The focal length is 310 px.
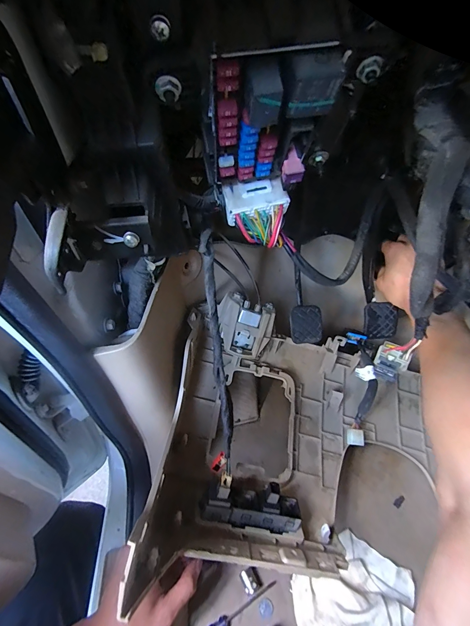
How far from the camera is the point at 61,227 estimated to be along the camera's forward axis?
0.16 metres

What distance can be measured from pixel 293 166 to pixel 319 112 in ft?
0.17

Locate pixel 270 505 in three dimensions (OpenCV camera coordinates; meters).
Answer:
(0.041, 0.220, 0.355)

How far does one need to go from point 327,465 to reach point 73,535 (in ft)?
1.49

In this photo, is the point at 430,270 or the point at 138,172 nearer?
the point at 430,270

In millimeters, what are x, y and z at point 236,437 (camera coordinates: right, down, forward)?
(3, 227, 563)

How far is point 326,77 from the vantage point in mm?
148

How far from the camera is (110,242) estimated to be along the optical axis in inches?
7.87

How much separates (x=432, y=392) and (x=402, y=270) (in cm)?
19.5

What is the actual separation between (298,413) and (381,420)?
0.15 m

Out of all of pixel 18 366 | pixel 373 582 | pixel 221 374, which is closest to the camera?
pixel 221 374

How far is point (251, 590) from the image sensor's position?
407 mm

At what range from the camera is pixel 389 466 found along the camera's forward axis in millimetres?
517

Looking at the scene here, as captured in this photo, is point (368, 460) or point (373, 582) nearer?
point (373, 582)

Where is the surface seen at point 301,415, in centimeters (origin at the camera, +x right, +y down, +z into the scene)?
(10.3, 15.9, 47.7)

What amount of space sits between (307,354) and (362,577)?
313 mm

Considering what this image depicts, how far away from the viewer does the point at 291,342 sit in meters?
0.53

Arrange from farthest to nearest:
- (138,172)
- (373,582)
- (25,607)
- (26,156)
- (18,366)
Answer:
(25,607) > (373,582) > (18,366) > (138,172) > (26,156)

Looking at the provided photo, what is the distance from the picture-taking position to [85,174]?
0.18m

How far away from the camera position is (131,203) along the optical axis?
0.20m

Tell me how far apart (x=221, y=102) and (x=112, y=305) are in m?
0.23

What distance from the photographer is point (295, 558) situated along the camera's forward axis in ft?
1.05

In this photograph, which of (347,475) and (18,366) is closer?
(18,366)
